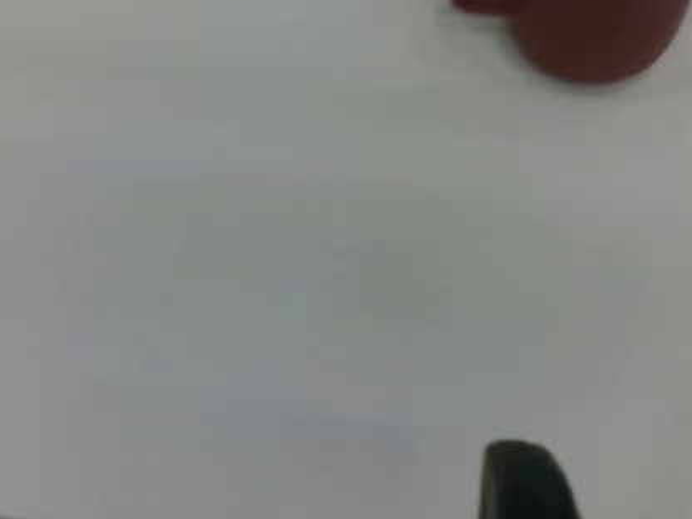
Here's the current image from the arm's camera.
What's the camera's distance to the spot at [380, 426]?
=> Its depth is about 503 millimetres.
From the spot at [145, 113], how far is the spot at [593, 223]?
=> approx 250 millimetres
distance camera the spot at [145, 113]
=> I'd estimate 562 millimetres.
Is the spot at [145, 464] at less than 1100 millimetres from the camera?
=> yes
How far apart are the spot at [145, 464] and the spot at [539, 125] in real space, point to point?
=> About 280 millimetres apart.
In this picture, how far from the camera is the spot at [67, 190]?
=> Roughly 543 millimetres from the viewpoint.
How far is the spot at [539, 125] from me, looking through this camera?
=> Roughly 570 millimetres from the viewpoint.
